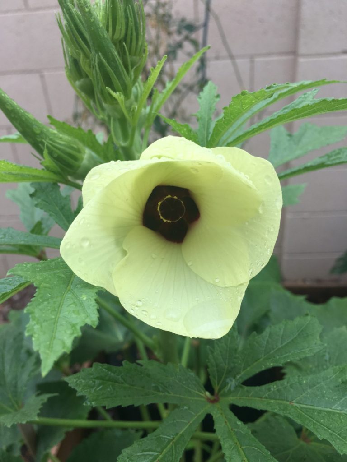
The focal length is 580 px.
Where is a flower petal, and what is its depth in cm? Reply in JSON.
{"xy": [121, 215], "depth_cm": 20.3}
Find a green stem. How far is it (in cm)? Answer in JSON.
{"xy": [111, 425], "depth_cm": 26.6}
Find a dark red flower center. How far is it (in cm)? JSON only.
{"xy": [170, 212], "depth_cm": 23.2}
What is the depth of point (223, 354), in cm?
26.4
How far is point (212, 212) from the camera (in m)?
0.212
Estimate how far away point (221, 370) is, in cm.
26.2
